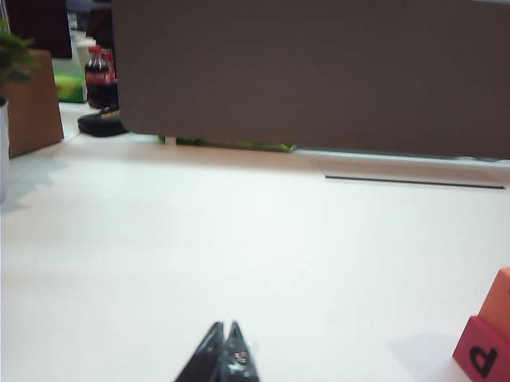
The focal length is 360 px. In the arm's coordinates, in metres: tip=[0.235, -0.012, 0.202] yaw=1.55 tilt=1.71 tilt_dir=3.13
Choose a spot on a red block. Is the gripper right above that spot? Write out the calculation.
Red block: at (482, 350)
Where the gripper would land: below the picture
Error right in the picture ~ 0.200 m
Error up in the picture ~ 0.156 m
Picture right, in the arm's axes = (cos(yaw), sin(yaw)) = (cos(1.55), sin(1.55)) = (0.021, 1.000)
Picture up, in the arm's axes = (-sin(yaw), cos(yaw)) = (-1.000, 0.021)
Move = error right * picture right + error up * picture up = 0.200 * (0.021, 1.000) + 0.156 * (-1.000, 0.021) = (-0.152, 0.203) m
New position = tip + move = (0.235, -0.012) + (-0.152, 0.203) = (0.083, 0.191) m
Distance to move = sqrt((-0.152)**2 + 0.203**2) = 0.254 m
Lined up (within 0.02 m)? 0.254 >= 0.02, so no
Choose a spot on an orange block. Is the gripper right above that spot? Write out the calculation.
Orange block: at (495, 312)
Where the gripper would land: below the picture
Error right in the picture ~ 0.205 m
Error up in the picture ~ 0.163 m
Picture right, in the arm's axes = (cos(yaw), sin(yaw)) = (cos(1.55), sin(1.55)) = (0.021, 1.000)
Picture up, in the arm's axes = (-sin(yaw), cos(yaw)) = (-1.000, 0.021)
Move = error right * picture right + error up * picture up = 0.205 * (0.021, 1.000) + 0.163 * (-1.000, 0.021) = (-0.159, 0.208) m
New position = tip + move = (0.235, -0.012) + (-0.159, 0.208) = (0.076, 0.196) m
Distance to move = sqrt((-0.159)**2 + 0.208**2) = 0.262 m
Lined up (within 0.02 m)? 0.262 >= 0.02, so no
